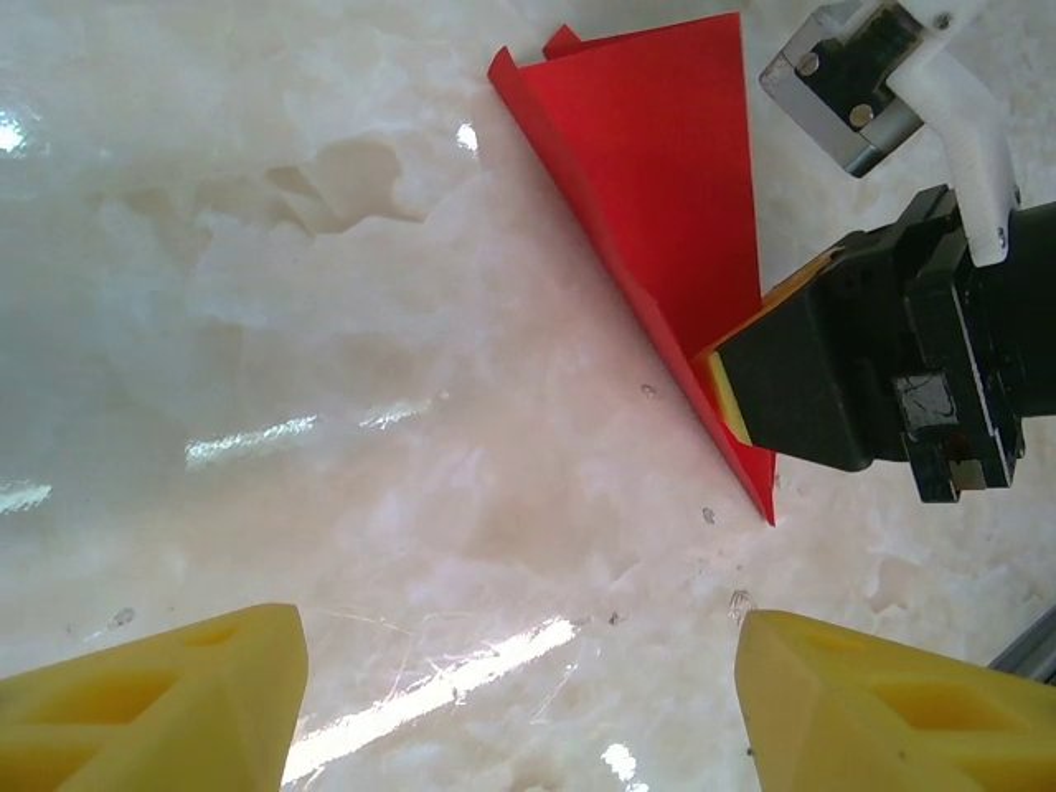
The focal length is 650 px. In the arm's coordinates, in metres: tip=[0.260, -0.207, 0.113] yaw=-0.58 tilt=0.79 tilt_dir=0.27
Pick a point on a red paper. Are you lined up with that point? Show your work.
Red paper: pixel (632, 119)
Going straight down, the gripper lands at: (315, 559)
Error right in the image ≈ 0.107 m
Error up in the image ≈ 0.155 m
Image right, in the arm's axes = (cos(yaw), sin(yaw)) = (cos(-0.58), sin(-0.58)) = (0.836, -0.548)
Image up, in the arm's axes = (-sin(yaw), cos(yaw)) = (0.548, 0.836)
Move = error right × image right + error up × image up = 0.107 × (0.836, -0.548) + 0.155 × (0.548, 0.836) = (0.174, 0.071) m
Target = tip + move = (0.260, -0.207) + (0.174, 0.071) = (0.434, -0.136) m
Length of the move = √(0.174² + 0.071²) = 0.188 m
Lined up (within 0.02 m)? 0.188 ≥ 0.02, so no
